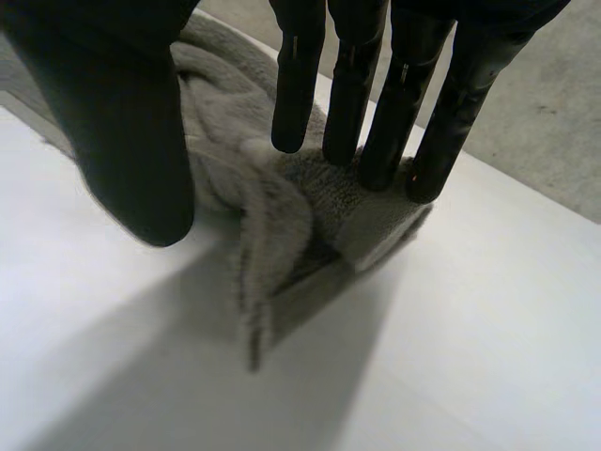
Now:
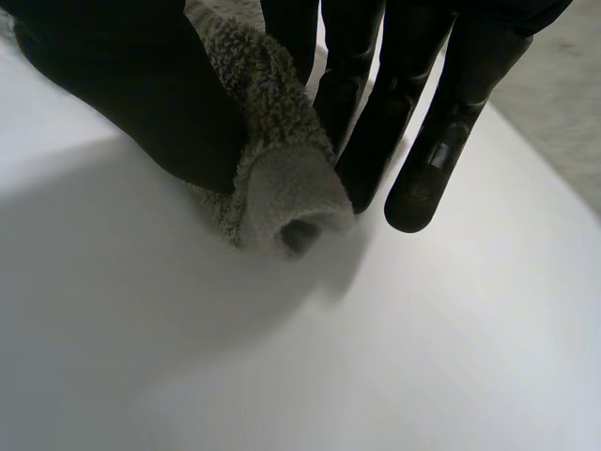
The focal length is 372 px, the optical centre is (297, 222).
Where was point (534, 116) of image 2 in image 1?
[536, 167]
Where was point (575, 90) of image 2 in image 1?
[564, 140]
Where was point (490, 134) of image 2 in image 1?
[504, 194]
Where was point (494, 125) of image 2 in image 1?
[503, 184]
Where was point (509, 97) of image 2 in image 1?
[507, 157]
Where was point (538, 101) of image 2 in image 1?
[535, 155]
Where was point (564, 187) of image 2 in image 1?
[587, 223]
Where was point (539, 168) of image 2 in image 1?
[558, 212]
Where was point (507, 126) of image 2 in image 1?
[515, 181]
